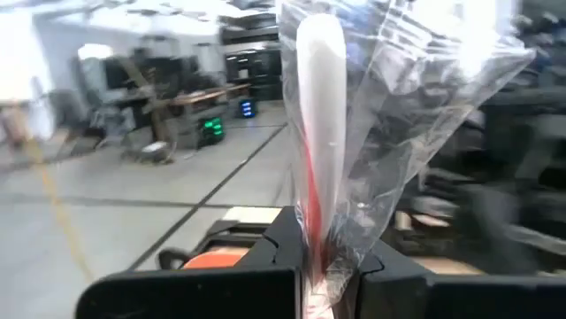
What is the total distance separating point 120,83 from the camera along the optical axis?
409.4 cm

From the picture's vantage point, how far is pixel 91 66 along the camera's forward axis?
14.243ft

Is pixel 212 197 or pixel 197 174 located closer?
pixel 212 197

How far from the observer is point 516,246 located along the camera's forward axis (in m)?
0.17

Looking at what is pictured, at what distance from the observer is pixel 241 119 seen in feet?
18.32

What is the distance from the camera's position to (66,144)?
4.62m

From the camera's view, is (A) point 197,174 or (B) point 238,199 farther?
(A) point 197,174

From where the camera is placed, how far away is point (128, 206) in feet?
9.03

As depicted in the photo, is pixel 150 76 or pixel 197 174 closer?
pixel 197 174

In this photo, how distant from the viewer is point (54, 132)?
4528 mm

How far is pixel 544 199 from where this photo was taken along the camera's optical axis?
0.21m

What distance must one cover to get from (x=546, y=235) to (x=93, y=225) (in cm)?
296.5

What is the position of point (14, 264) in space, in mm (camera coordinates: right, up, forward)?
(-1930, -724, 2026)

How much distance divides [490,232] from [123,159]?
480.8cm

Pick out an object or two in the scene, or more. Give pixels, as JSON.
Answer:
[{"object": "clear wrapper", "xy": [320, 115]}]

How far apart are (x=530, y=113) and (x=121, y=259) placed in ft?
7.58

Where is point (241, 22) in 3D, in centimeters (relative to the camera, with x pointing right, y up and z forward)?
(-78.7, 253.0, 515.7)

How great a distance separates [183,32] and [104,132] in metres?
2.15
